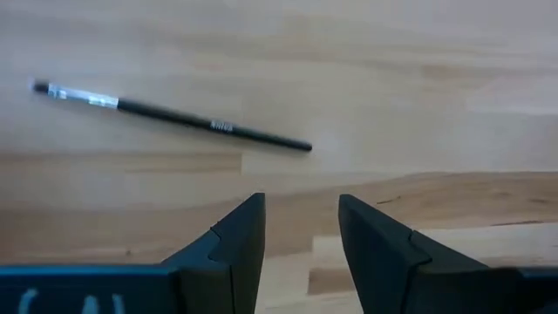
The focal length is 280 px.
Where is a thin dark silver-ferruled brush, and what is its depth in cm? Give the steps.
Pixel: (170, 117)
Edges: (31, 85), (311, 146)
Span in pixels = √((311 − 31)² + (146 − 85)²) = 287 px
Actual span ≈ 14.5 cm
Depth = focal length × actual span / span in pixels = 280 × 14.5 / 287 = 14.1 cm
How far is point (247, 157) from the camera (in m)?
0.165
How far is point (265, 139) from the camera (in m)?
0.163
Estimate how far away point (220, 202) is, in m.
0.167
